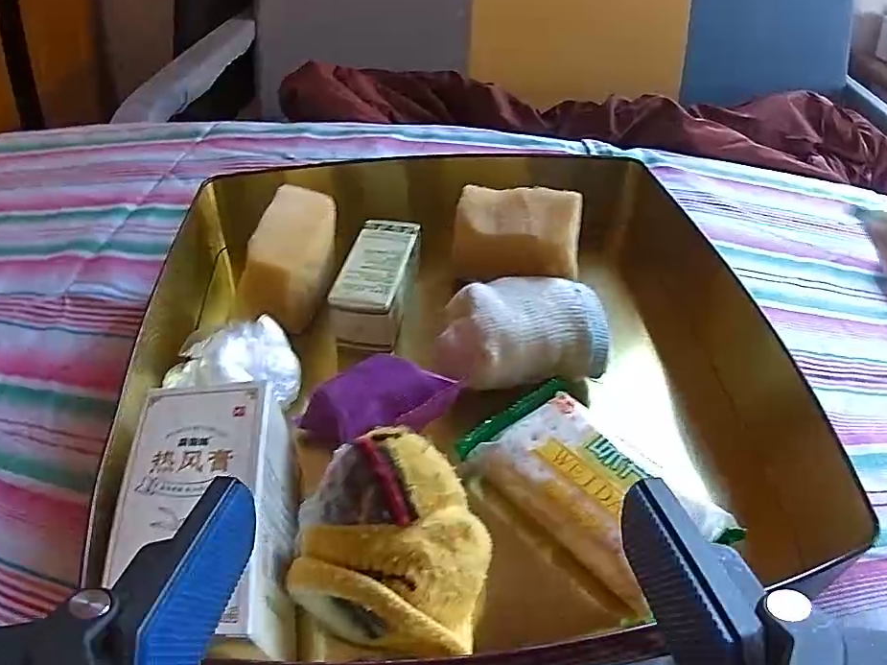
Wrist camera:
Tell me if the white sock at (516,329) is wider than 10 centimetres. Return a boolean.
False

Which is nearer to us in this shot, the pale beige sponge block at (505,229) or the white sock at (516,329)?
The white sock

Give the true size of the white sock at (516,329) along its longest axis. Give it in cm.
7.8 centimetres

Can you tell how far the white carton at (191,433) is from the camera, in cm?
18.5 centimetres

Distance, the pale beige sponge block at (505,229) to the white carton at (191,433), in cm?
17.5 centimetres

